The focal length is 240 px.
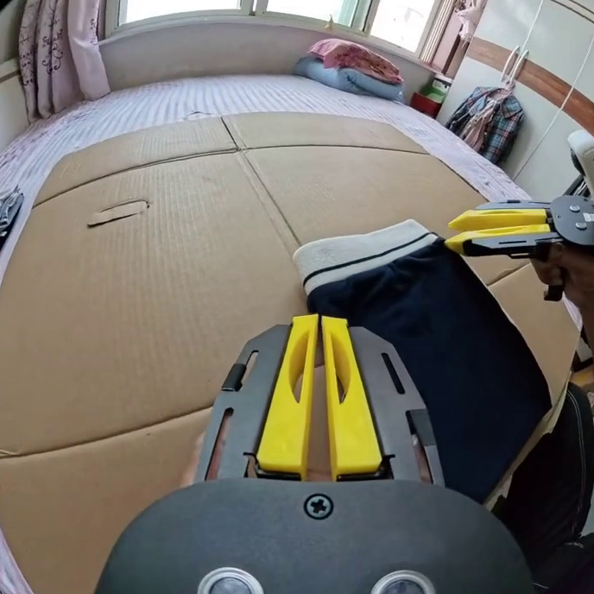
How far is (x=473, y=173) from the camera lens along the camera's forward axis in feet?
2.77

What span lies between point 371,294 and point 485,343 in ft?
0.63

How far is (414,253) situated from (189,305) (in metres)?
0.31

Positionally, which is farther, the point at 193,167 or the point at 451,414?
the point at 193,167

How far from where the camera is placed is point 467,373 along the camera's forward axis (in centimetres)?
25.2

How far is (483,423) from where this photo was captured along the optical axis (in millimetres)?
219

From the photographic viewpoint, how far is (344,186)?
1.576 ft

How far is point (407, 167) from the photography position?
0.62 meters

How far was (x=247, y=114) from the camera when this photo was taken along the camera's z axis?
69.1 centimetres

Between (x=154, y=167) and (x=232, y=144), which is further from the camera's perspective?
(x=232, y=144)

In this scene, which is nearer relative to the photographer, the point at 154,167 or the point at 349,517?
the point at 349,517

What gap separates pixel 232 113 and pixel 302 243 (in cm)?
69.9

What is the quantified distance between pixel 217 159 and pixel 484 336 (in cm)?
61.0

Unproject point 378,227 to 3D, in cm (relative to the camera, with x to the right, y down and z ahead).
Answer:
(14.4, -12.6, 41.2)

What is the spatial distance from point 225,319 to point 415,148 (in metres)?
0.93

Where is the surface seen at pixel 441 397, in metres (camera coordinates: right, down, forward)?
(0.165, 0.113, 0.232)

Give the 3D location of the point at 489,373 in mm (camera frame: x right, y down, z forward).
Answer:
(262, 99, 255)

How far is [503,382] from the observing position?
0.25 metres

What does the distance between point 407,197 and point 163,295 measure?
0.53 m

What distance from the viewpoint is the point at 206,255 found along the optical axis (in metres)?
0.32

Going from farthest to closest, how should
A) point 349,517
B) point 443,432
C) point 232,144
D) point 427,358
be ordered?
point 232,144
point 427,358
point 443,432
point 349,517

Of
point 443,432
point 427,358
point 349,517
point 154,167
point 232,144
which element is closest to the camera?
point 349,517

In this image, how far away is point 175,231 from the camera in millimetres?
341
